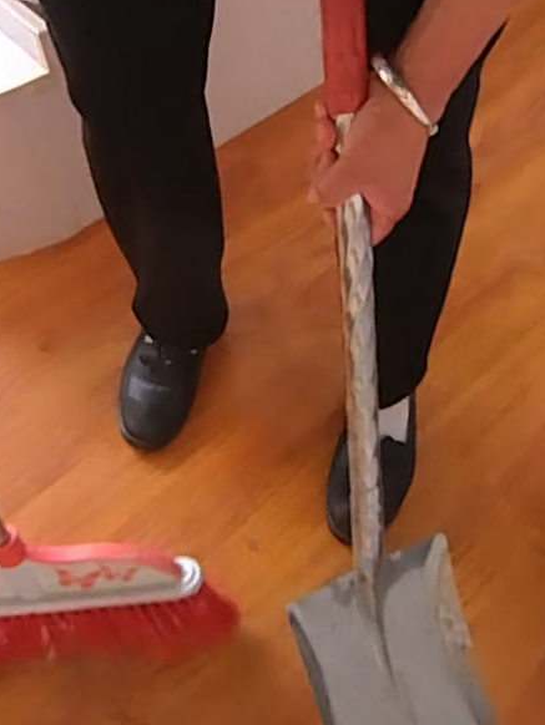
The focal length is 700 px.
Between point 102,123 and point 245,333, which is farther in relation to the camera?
point 245,333

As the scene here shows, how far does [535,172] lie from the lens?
1096mm

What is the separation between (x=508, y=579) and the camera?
0.76 meters

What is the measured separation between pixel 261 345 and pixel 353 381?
1.347 feet

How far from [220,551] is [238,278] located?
1.270 ft

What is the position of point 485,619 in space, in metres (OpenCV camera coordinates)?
(0.226, 0.272, 0.745)

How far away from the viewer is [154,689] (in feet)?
2.32

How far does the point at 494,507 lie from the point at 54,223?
0.70m

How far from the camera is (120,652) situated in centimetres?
68.4

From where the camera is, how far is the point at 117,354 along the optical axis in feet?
3.04

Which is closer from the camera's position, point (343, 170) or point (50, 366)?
point (343, 170)

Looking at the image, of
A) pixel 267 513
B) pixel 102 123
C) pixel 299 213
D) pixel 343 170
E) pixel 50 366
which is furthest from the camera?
pixel 299 213

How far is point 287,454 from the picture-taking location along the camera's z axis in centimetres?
83.9

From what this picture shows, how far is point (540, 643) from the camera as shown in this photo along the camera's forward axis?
732mm

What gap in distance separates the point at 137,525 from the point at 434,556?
342mm

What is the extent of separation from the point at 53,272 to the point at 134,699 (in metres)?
0.56

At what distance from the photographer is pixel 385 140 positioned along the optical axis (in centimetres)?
43.9

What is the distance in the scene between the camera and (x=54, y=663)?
712 millimetres

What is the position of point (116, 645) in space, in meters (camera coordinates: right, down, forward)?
(-0.147, 0.268, 0.681)

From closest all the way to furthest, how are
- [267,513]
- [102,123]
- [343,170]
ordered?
[343,170], [102,123], [267,513]

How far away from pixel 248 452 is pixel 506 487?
0.30 m

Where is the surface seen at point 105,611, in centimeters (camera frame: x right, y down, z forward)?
(-15.6, 23.2, 67.1)

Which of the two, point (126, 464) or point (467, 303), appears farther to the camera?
point (467, 303)
